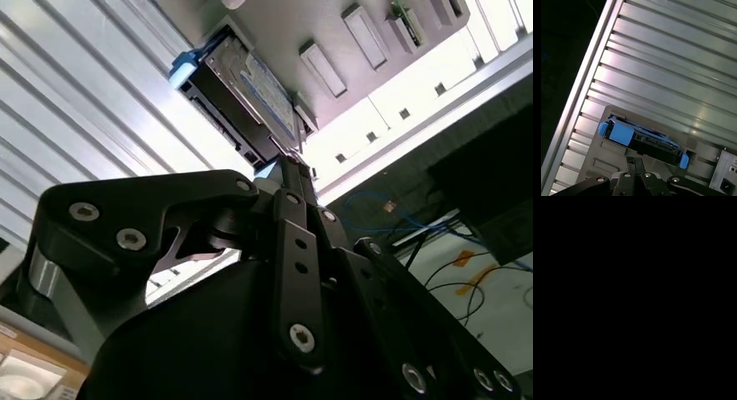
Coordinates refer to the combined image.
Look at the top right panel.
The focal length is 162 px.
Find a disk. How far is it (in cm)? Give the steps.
Position in the image: (642, 139)
Edges: (601, 123), (689, 159)
Apparent span = sqrt((689 - 601)^2 + (159 - 123)^2) = 95 px
Physical span ≈ 11.6 cm
Depth = focal length * physical span / apparent span = 162 * 11.6 / 95 = 19.8 cm
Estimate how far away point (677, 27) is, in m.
0.366
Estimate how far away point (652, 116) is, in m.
0.361
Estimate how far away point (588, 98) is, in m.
0.365
